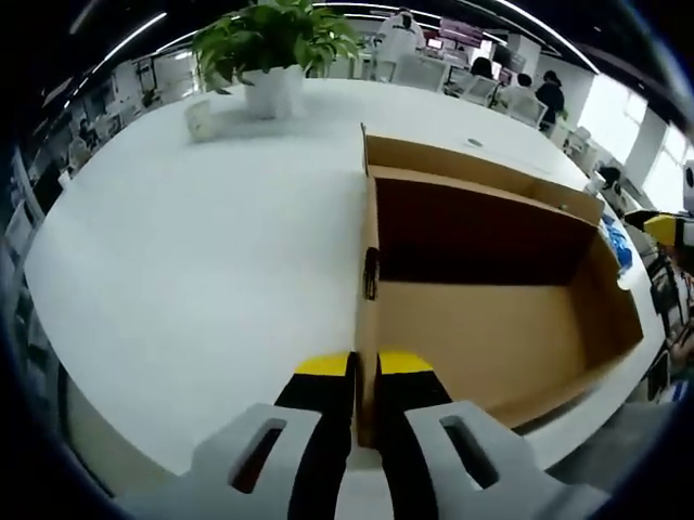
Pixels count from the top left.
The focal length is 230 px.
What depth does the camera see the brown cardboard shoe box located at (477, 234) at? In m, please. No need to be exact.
0.18
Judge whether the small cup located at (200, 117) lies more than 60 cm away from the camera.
No.
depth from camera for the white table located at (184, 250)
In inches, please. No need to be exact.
8
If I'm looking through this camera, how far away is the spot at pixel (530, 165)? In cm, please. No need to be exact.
44
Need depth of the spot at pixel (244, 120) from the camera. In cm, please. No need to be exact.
44
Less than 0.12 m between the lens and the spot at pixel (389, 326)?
No.
